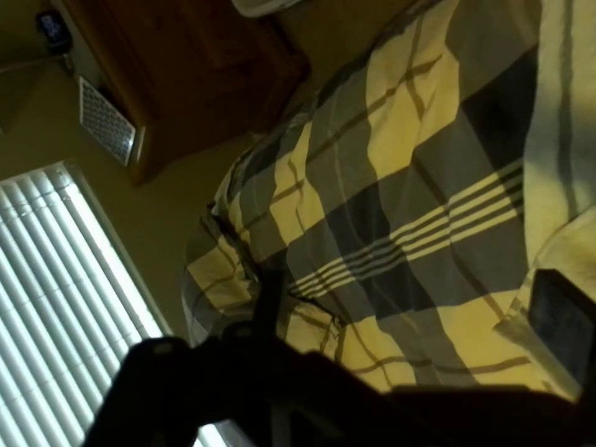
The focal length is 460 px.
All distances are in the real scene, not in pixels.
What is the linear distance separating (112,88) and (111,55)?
9.2 cm

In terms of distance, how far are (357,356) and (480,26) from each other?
51.1cm

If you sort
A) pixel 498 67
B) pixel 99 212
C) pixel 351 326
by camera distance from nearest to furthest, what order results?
pixel 498 67
pixel 351 326
pixel 99 212

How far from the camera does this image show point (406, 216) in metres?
0.463

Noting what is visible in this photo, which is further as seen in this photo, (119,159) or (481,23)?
(119,159)

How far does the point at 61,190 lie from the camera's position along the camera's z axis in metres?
1.581

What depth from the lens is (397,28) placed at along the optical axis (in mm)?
491

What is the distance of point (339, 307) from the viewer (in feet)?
2.208

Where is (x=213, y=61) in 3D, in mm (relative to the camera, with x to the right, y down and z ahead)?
(-271, -527, 1503)

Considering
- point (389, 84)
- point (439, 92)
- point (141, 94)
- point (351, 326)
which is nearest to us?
point (439, 92)

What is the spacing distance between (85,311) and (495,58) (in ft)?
4.901

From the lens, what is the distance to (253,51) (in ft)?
5.221

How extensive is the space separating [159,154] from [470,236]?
52.43 inches

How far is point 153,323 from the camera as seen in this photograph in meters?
1.579

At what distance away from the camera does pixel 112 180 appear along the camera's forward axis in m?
1.654

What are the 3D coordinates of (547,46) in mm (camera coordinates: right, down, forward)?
(140, -99, 248)

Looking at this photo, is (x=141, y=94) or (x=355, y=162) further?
(x=141, y=94)

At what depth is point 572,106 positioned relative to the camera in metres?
0.236

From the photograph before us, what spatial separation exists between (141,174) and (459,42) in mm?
1374

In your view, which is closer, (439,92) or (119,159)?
(439,92)

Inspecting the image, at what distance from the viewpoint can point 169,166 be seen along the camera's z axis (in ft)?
5.723

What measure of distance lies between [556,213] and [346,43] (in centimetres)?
130.9

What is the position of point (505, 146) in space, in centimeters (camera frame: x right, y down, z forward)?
(15.3, -5.7, 32.8)
